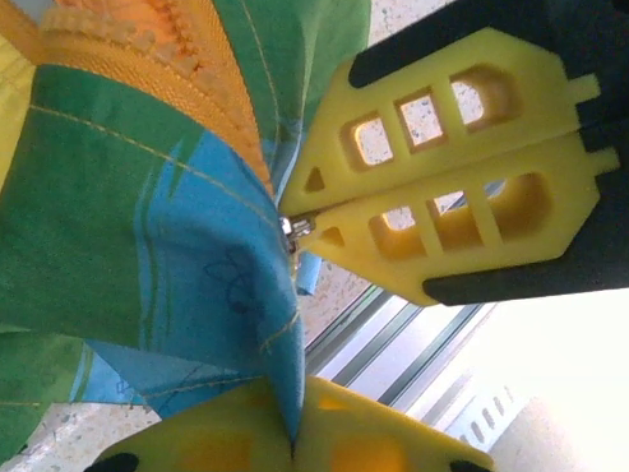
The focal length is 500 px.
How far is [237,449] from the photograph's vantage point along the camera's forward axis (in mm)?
71

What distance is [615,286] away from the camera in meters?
0.08

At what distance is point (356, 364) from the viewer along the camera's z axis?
254 mm

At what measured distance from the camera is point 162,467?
62 mm

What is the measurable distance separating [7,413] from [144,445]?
131 mm

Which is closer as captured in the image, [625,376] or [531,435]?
[531,435]

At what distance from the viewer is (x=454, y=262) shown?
9.3 cm

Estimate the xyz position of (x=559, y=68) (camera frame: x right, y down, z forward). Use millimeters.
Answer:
(36, -25, 74)

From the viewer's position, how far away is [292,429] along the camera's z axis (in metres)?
0.07

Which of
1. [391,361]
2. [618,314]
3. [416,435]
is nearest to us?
[416,435]

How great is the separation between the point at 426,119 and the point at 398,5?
0.191ft

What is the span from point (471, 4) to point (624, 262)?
0.151ft

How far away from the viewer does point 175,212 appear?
0.270 ft

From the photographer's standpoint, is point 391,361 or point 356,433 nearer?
point 356,433

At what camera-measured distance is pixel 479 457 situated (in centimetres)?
6.6

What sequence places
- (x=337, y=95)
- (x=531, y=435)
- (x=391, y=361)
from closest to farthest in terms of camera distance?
1. (x=337, y=95)
2. (x=391, y=361)
3. (x=531, y=435)

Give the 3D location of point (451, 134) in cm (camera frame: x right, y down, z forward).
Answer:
(2.3, -1.7, 8.6)

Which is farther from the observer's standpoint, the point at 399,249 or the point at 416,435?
the point at 399,249

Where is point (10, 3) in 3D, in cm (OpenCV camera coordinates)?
(-9.8, -7.5, 15.1)

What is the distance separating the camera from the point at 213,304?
0.298 feet

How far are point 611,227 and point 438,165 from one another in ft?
0.09

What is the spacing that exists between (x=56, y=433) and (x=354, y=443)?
159mm

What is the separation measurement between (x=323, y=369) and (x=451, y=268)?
0.535 ft
